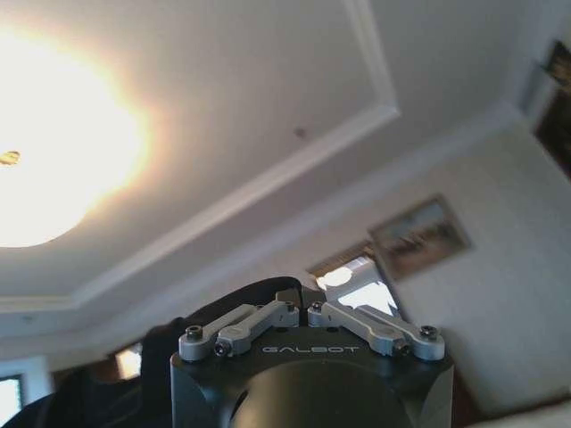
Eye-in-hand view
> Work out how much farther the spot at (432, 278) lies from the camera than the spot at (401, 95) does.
0.75 m
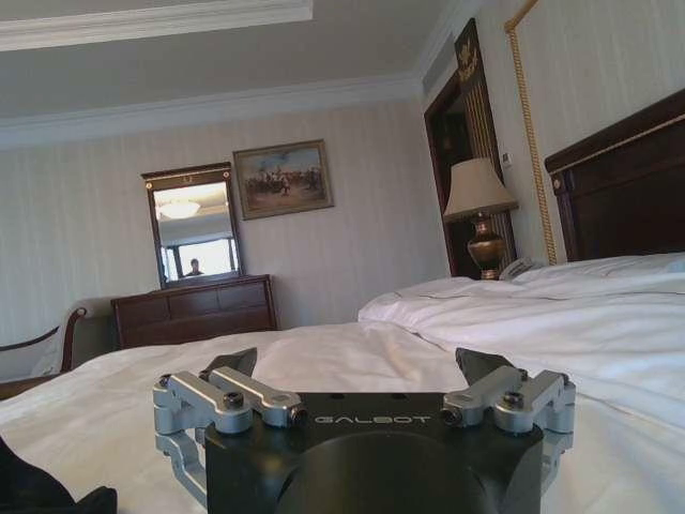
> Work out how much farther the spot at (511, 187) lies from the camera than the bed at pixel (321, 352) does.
1.59 m
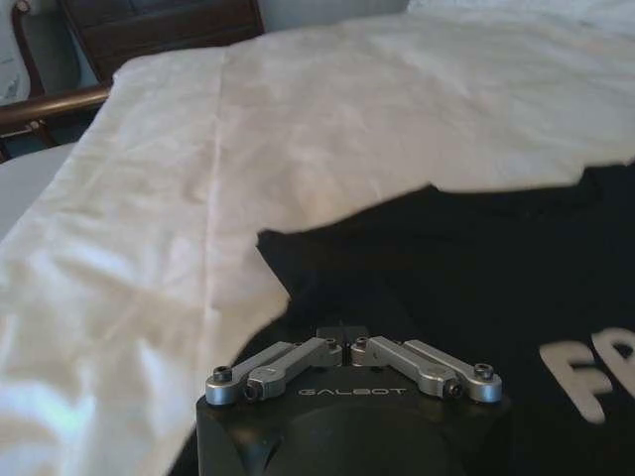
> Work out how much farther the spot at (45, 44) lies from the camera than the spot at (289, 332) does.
2.05 m
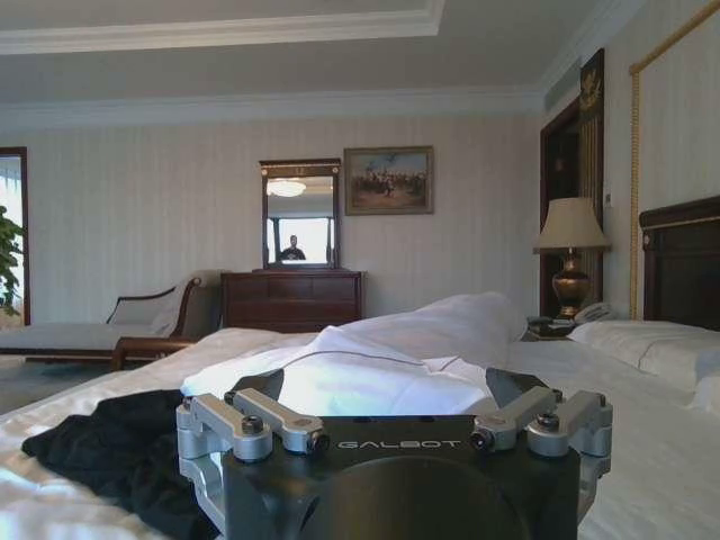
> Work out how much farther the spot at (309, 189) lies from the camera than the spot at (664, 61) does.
1.91 m
